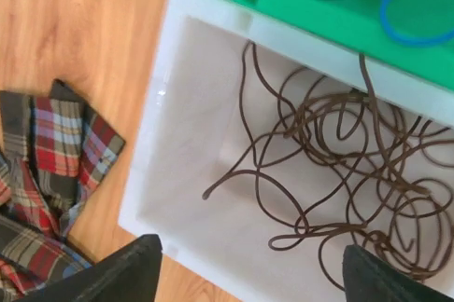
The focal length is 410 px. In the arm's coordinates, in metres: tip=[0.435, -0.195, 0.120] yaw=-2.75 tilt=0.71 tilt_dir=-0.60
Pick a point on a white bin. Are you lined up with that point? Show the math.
White bin: pixel (217, 230)
Spot straight below the gripper: (327, 185)
Offset right in the image ≈ -0.046 m
Offset up in the image ≈ -0.019 m
Image right, in the arm's axes = (cos(yaw), sin(yaw)) = (cos(-2.75), sin(-2.75)) = (-0.924, -0.382)
Image up, in the arm's axes = (-sin(yaw), cos(yaw)) = (0.382, -0.924)
Move = offset right × image right + offset up × image up = -0.046 × (-0.924, -0.382) + (-0.019) × (0.382, -0.924) = (0.035, 0.035) m
Goal = tip + move = (0.435, -0.195) + (0.035, 0.035) = (0.470, -0.160) m
Distance to move = √(0.035² + 0.035²) = 0.049 m
Lined up (within 0.02 m)? 0.049 ≥ 0.02, so no
